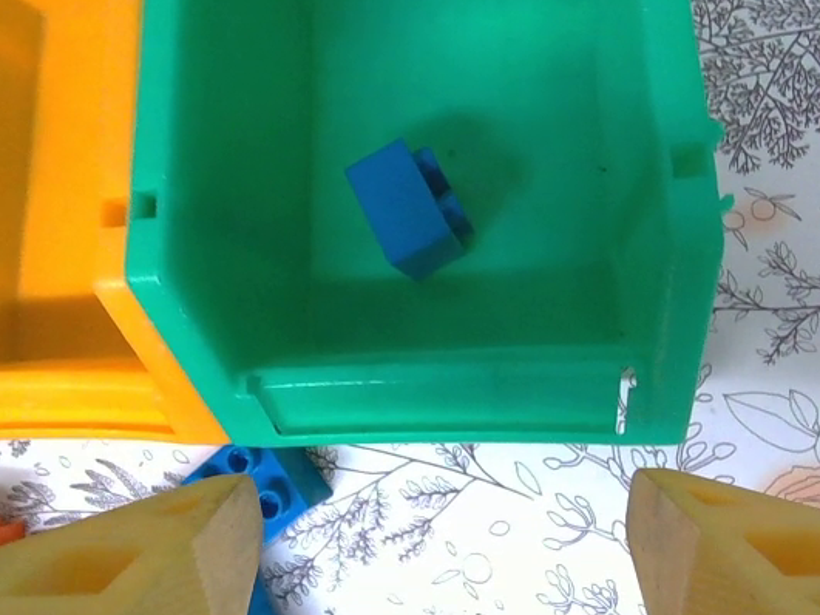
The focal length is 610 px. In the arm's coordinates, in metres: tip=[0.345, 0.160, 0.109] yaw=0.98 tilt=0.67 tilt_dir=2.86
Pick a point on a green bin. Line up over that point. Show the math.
Green bin: at (505, 34)
Spot straight below the gripper: (514, 445)
Offset right in the picture ≈ 0.003 m
Offset up in the picture ≈ 0.133 m
Picture right, in the arm's axes = (cos(yaw), sin(yaw)) = (cos(0.98), sin(0.98)) = (0.557, 0.830)
Picture up, in the arm's axes = (-sin(yaw), cos(yaw)) = (-0.830, 0.557)
Move = offset right · picture right + offset up · picture up = 0.003 · (0.557, 0.830) + 0.133 · (-0.830, 0.557) = (-0.109, 0.077) m
New position = tip + move = (0.345, 0.160) + (-0.109, 0.077) = (0.236, 0.237) m
Length of the move = √((-0.109)² + 0.077²) = 0.133 m
Lined up before the move (within 0.02 m)? 0.133 ≥ 0.02, so no
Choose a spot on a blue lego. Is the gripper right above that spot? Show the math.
Blue lego: at (420, 224)
Spot straight below the gripper: (514, 445)
Offset right in the picture ≈ -0.018 m
Offset up in the picture ≈ 0.061 m
Picture right, in the arm's axes = (cos(yaw), sin(yaw)) = (cos(0.98), sin(0.98)) = (0.557, 0.830)
Picture up, in the arm's axes = (-sin(yaw), cos(yaw)) = (-0.830, 0.557)
Move = offset right · picture right + offset up · picture up = -0.018 · (0.557, 0.830) + 0.061 · (-0.830, 0.557) = (-0.061, 0.019) m
New position = tip + move = (0.345, 0.160) + (-0.061, 0.019) = (0.284, 0.179) m
Length of the move = √((-0.061)² + 0.019²) = 0.064 m
Lined up (within 0.02 m)? 0.064 ≥ 0.02, so no
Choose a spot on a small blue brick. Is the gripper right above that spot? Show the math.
Small blue brick: at (286, 478)
Spot straight below the gripper: (514, 445)
Offset right in the picture ≈ -0.066 m
Offset up in the picture ≈ -0.008 m
Picture right, in the arm's axes = (cos(yaw), sin(yaw)) = (cos(0.98), sin(0.98)) = (0.557, 0.830)
Picture up, in the arm's axes = (-sin(yaw), cos(yaw)) = (-0.830, 0.557)
Move = offset right · picture right + offset up · picture up = -0.066 · (0.557, 0.830) + (-0.008) · (-0.830, 0.557) = (-0.030, -0.059) m
New position = tip + move = (0.345, 0.160) + (-0.030, -0.059) = (0.315, 0.101) m
Length of the move = √((-0.030)² + (-0.059)²) = 0.066 m
Lined up (within 0.02 m)? 0.066 ≥ 0.02, so no
